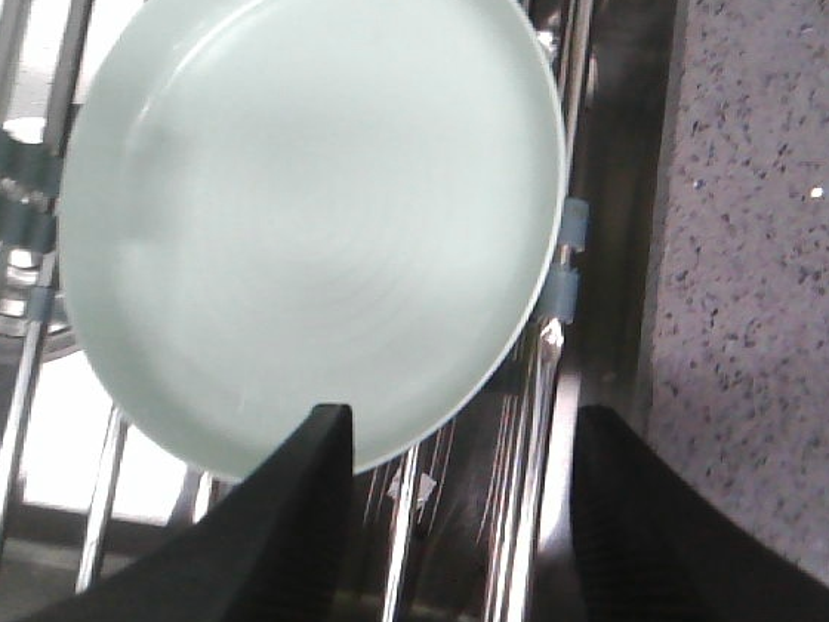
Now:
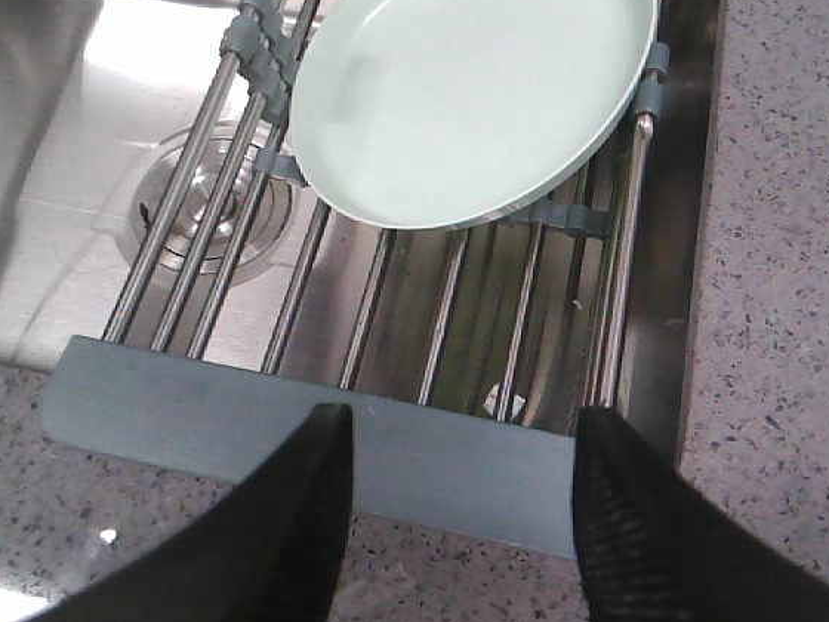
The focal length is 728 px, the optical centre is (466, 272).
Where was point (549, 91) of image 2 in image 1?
[423, 230]
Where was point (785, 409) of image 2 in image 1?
out of view
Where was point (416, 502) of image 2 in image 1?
out of view
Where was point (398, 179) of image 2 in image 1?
[224, 349]
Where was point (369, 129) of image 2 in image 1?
[179, 258]
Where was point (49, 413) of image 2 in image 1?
out of view
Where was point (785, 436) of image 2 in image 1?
out of view
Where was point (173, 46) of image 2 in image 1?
out of view
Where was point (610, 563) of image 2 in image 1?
on the gripper
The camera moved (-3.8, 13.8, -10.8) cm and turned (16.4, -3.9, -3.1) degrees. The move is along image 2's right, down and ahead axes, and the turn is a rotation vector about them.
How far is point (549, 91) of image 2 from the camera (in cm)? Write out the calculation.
Same point in image 1: (423, 230)
Lens distortion: small
With the camera's turn undone = (423, 230) rotated by (-16.4, 3.9, 3.1) degrees = (469, 440)
Disparity in y = 440 - 91 = 349 px
Pixels from centre = 440 - 272 = 168 px
Depth = (focal length × move down - pixels from centre × move ahead) / disparity = (728 × 13.8 - 168 × (-10.8)) / 349 = (10046.4 - (-1814.4)) / 349 = 11860.8 / 349 = 34.0 cm
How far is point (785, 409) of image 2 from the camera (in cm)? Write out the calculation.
Same point in image 1: out of view, so can't triangulate
Depth ≈ 23.9 cm
